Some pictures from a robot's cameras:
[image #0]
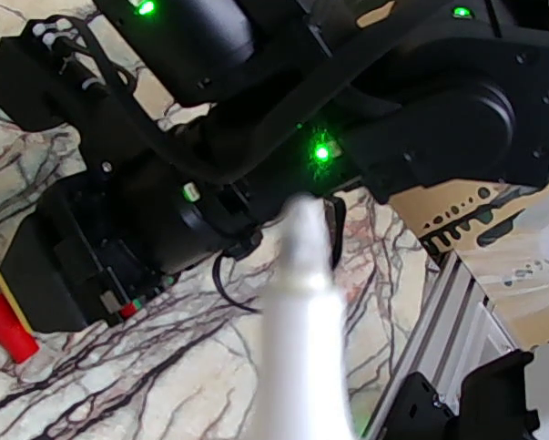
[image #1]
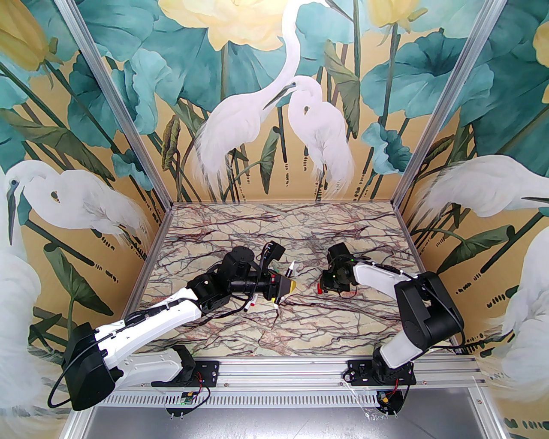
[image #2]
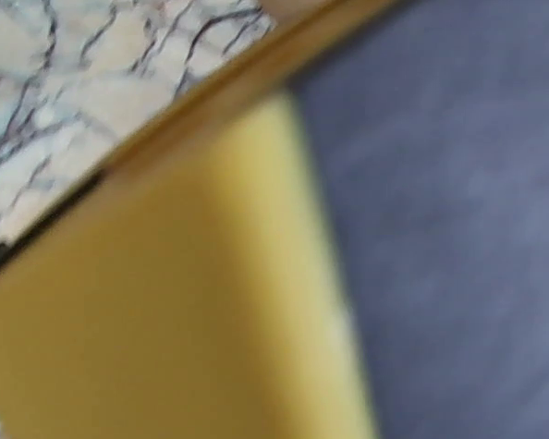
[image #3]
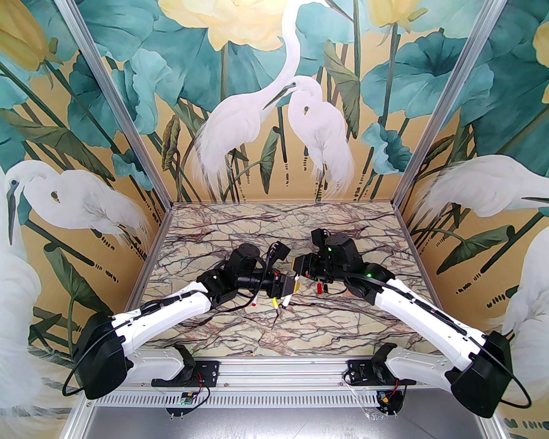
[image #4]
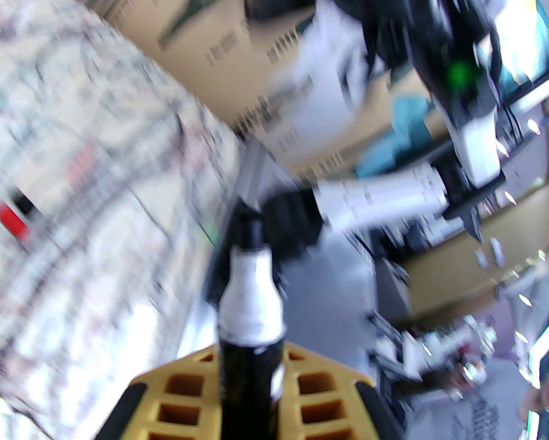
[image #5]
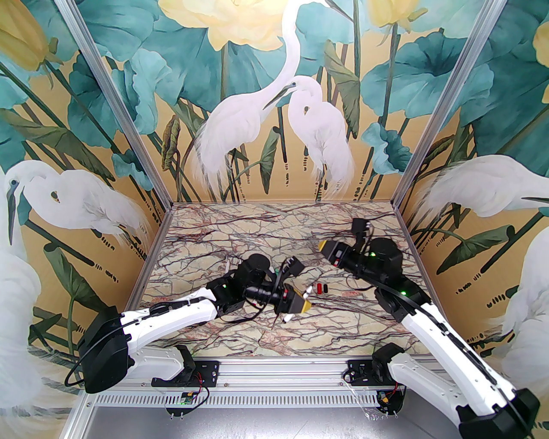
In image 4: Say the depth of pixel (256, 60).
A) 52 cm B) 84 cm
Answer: A)
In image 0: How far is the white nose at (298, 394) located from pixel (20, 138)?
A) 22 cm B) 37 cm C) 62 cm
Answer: B)
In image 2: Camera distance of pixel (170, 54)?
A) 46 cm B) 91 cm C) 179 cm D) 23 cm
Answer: A)
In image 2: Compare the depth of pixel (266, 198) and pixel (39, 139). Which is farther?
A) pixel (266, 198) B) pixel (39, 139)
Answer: B)
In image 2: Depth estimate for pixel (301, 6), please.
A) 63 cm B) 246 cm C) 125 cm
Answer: A)
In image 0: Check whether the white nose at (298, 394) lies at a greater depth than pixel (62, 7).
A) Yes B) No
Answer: B)
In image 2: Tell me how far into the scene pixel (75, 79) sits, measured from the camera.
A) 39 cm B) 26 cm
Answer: A)
